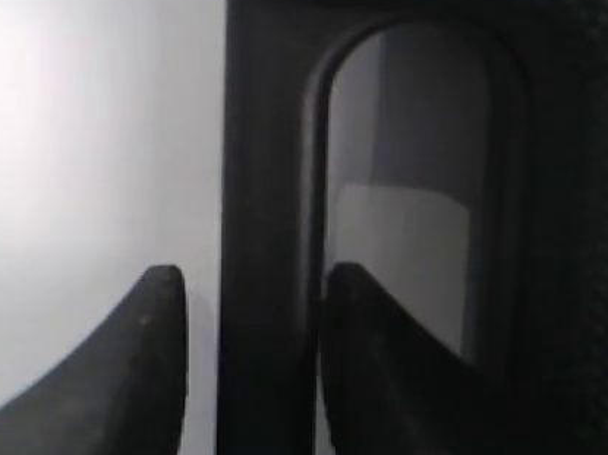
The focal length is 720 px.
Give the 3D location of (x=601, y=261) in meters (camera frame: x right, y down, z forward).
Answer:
(0.032, 0.003, 0.082)

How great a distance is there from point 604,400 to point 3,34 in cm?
11.8

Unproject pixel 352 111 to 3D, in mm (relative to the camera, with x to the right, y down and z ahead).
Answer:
(9, -21, 131)

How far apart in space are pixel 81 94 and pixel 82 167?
0.01 metres

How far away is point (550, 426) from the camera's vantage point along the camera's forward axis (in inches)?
2.96

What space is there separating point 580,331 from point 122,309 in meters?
0.06

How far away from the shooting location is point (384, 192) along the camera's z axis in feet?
0.44

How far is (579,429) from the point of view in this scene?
8.7cm

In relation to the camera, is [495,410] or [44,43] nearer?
[495,410]

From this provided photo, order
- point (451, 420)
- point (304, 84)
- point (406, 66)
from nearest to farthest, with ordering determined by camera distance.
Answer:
point (451, 420)
point (304, 84)
point (406, 66)

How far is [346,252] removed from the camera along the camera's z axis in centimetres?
13.6

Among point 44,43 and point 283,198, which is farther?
point 44,43

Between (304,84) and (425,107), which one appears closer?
(304,84)

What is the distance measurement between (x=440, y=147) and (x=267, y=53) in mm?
47

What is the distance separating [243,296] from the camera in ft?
0.35

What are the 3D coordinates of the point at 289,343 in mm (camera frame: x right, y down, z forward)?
(-2, 17, 109)

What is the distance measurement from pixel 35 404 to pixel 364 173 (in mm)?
75

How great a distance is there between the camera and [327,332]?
0.376 feet

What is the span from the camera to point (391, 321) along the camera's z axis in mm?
98

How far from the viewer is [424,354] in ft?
0.29

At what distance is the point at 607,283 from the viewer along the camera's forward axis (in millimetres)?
82

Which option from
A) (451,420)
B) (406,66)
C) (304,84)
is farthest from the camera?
(406,66)
